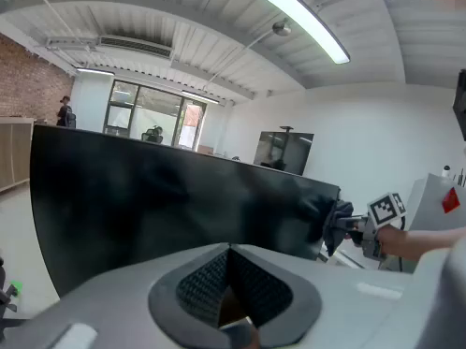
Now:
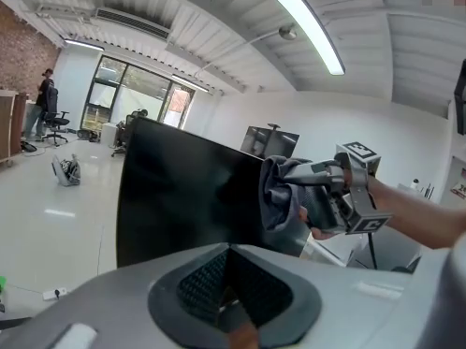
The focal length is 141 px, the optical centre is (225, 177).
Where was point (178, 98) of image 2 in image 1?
[191, 113]
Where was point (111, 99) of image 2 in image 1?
[128, 120]
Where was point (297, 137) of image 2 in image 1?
[311, 136]
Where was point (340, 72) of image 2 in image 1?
[345, 60]
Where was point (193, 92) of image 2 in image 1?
[205, 105]
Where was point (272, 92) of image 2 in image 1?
[282, 94]
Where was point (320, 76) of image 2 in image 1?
[327, 69]
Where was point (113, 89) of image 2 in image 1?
[129, 110]
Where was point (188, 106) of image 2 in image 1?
[202, 119]
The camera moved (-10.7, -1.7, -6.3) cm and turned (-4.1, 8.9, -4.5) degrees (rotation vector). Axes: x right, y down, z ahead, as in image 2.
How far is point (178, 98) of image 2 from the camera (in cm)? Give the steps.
Same point in image 1: (191, 113)
Lens distortion: too large to triangulate
Depth by eye ~ 456.5 cm
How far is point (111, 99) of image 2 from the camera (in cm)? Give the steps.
Same point in image 1: (128, 120)
Lens distortion: too large to triangulate
Depth by eye ~ 343.6 cm
